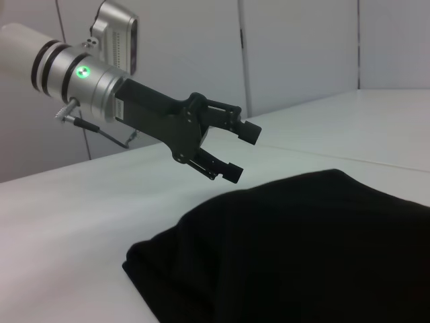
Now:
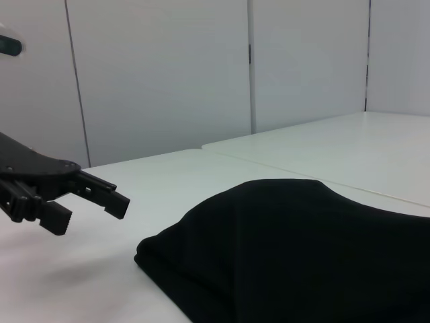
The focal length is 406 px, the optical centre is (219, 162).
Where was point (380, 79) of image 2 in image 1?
[372, 56]
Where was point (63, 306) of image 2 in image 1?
[82, 283]
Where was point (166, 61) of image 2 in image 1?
[159, 50]
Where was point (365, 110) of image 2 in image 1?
[358, 88]
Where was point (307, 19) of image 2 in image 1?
[296, 0]
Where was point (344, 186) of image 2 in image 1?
[343, 159]
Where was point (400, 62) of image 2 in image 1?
[391, 38]
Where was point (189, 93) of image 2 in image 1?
[185, 81]
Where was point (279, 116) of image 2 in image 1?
[275, 99]
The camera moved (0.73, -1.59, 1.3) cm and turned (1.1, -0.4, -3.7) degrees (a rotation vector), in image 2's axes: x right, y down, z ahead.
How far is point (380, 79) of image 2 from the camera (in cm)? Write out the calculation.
Match in image 1: (372, 56)
Lens distortion: small
With the camera's turn undone = (372, 56) rotated by (-1.1, 0.4, 3.7) degrees = (381, 74)
Parallax in y = 74 - 79 = -5 px, too small to triangulate
Depth by eye ≈ 115.0 cm
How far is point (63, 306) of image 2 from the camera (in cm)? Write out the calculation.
Match in image 1: (82, 283)
Lens distortion: small
With the camera's turn undone = (82, 283) rotated by (-1.1, 0.4, 3.7) degrees = (77, 282)
Parallax in y = 282 - 306 = -24 px
Pixels from centre = 282 - 162 = 120 px
Depth = (focal length * move down - pixels from centre * move ahead) / parallax = (406 * (-1.59) - 120 * 1.3) / (-24) = (-645.54 - 156) / (-24) = -801.54 / (-24) = 33.4 cm
